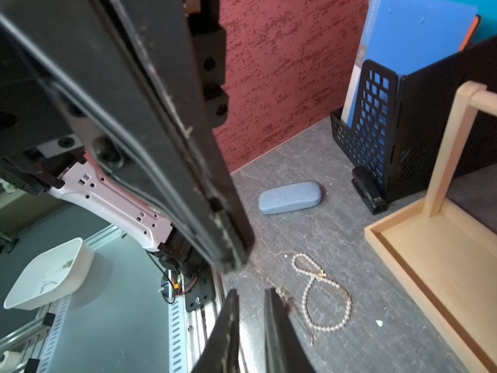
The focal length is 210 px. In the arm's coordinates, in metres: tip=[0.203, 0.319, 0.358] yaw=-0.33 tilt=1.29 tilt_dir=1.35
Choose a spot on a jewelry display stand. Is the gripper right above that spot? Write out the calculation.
Jewelry display stand: at (479, 286)
Going straight down, the gripper lands at: (252, 301)
Offset right in the picture: about 0.245 m
Offset up in the picture: about 0.098 m
Picture right, in the arm's axes = (cos(yaw), sin(yaw)) = (cos(-0.33), sin(-0.33)) = (0.946, -0.324)
Picture up, in the arm's axes = (-sin(yaw), cos(yaw)) = (0.324, 0.946)
Move = offset right * picture right + offset up * picture up = 0.245 * (0.946, -0.324) + 0.098 * (0.324, 0.946) = (0.264, 0.013) m
New position = tip + move = (0.203, 0.319) + (0.264, 0.013) = (0.467, 0.332) m
Length of the move = sqrt(0.264^2 + 0.013^2) = 0.264 m
Lined up (within 0.02 m)? 0.264 >= 0.02, so no
